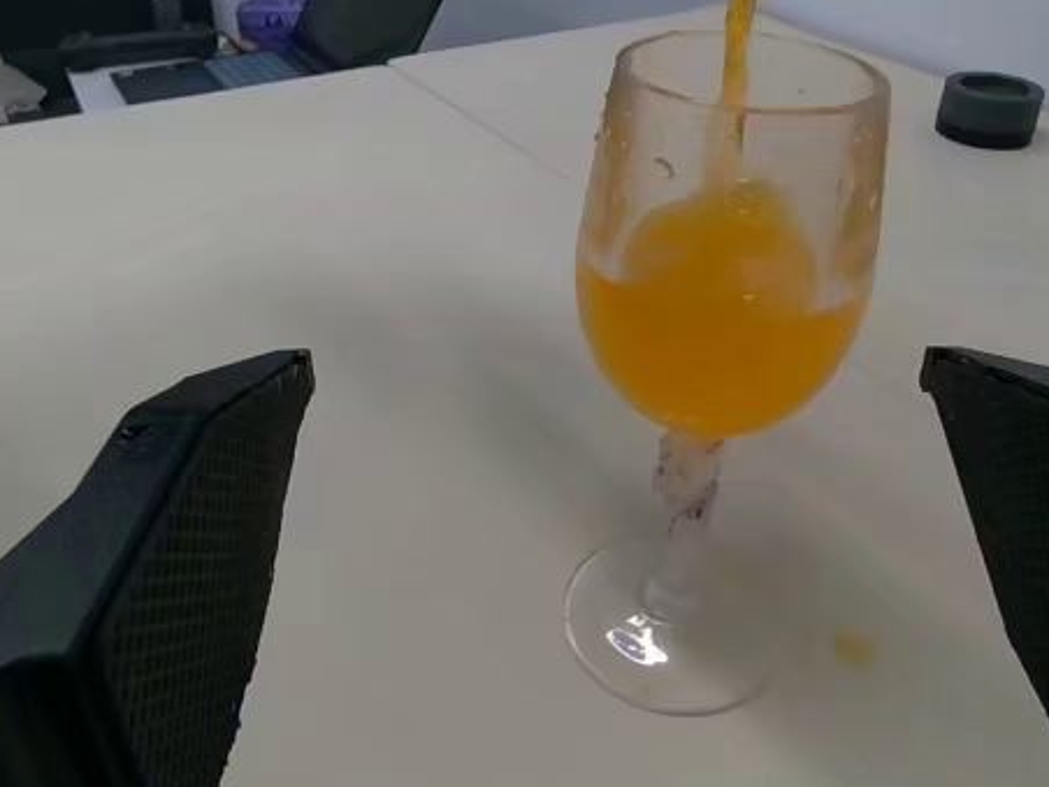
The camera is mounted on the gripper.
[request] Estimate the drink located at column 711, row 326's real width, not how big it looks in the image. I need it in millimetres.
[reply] ~56 mm
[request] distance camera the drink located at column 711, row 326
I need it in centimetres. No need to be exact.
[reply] ~20 cm
